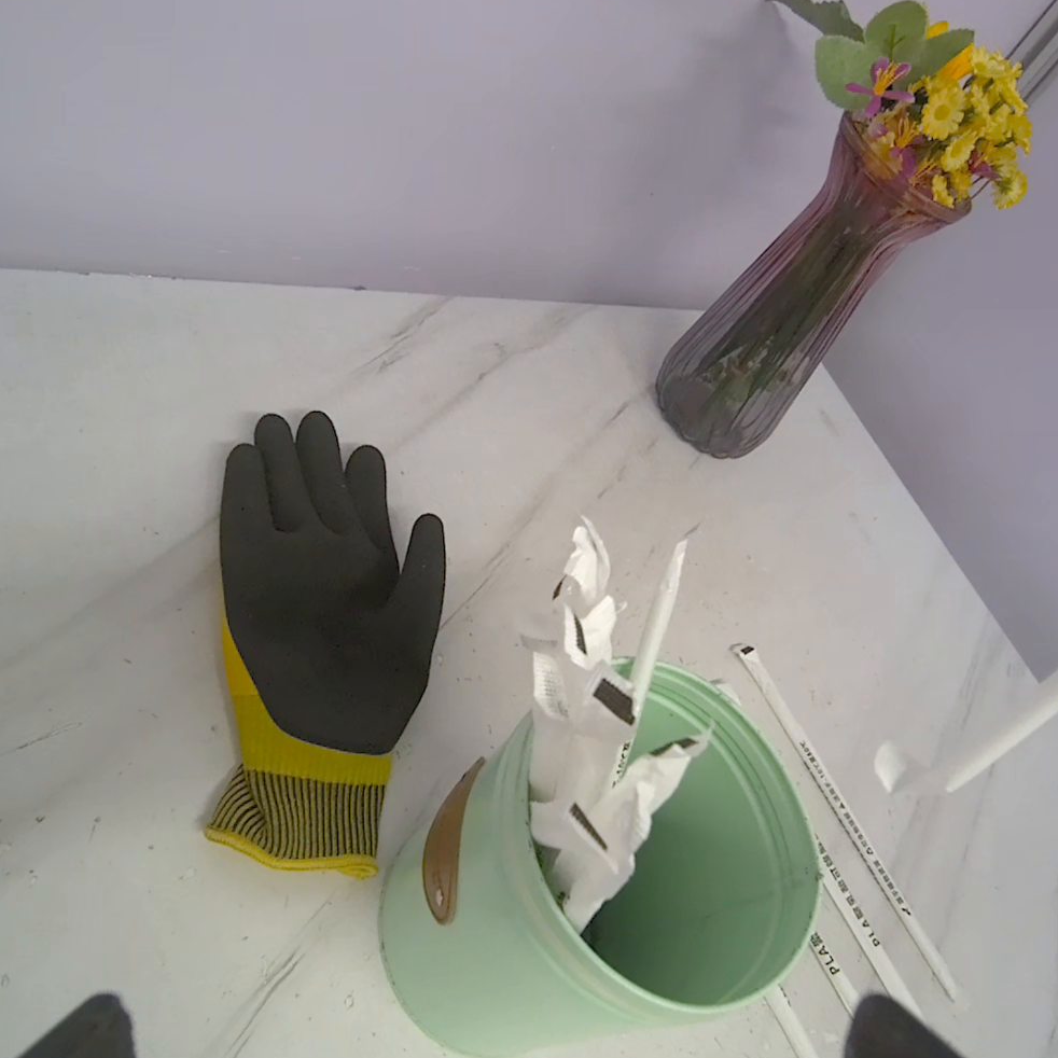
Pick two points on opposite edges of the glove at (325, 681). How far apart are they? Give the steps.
Physical span ≈ 22.1 cm
Opposite edges: (317, 869), (337, 440)
Span in pixels = √((337 − 317)² + (869 − 440)²) = 429 px
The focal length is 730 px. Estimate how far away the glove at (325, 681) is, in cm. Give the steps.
Distance from the camera = focal length × physical span / span in pixels = 730 × 22.1 / 429 = 37.6 cm
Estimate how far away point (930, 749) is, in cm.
53.2
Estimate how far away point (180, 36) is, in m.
0.377
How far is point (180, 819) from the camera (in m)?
0.313
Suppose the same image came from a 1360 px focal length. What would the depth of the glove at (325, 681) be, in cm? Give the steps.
Distance from the camera = focal length × physical span / span in pixels = 1360 × 22.1 / 429 = 70.1 cm
